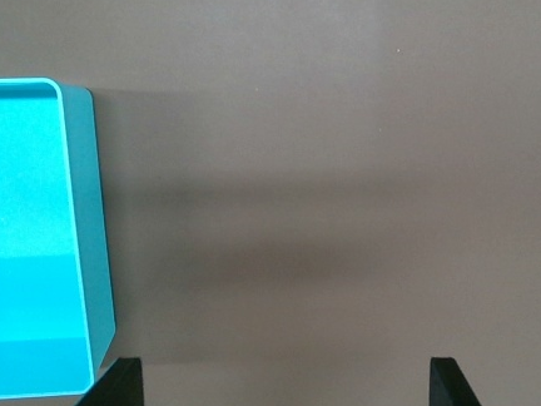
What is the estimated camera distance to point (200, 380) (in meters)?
0.645

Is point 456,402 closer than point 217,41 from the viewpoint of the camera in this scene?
Yes

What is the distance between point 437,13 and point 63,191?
47.2 centimetres

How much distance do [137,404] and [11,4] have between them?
514mm

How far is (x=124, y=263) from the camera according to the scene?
0.602 metres

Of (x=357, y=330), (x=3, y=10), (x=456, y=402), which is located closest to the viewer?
(x=456, y=402)

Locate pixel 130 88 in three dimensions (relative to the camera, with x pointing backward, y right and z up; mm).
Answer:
(-548, -153, 127)

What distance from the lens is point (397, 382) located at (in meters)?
0.646

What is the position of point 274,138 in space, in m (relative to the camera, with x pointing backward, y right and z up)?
(-0.561, 0.006, 0.075)

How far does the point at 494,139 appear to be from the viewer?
0.559 m

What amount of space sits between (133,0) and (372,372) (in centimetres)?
53.7

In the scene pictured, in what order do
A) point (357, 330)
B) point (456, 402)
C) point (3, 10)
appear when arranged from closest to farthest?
point (456, 402)
point (3, 10)
point (357, 330)

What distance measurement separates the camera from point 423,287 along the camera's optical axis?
0.609 m

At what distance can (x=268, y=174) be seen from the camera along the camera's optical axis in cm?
57.2

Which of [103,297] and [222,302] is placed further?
[222,302]

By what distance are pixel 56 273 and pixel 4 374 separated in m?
0.116

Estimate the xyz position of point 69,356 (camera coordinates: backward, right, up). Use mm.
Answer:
(-589, -230, -176)

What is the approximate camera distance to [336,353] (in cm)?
63.4

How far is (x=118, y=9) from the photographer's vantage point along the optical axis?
1.727ft

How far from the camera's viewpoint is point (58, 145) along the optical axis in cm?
56.6

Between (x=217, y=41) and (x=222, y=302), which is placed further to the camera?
(x=222, y=302)

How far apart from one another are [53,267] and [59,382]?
13.4 cm

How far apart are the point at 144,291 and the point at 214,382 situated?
0.501ft
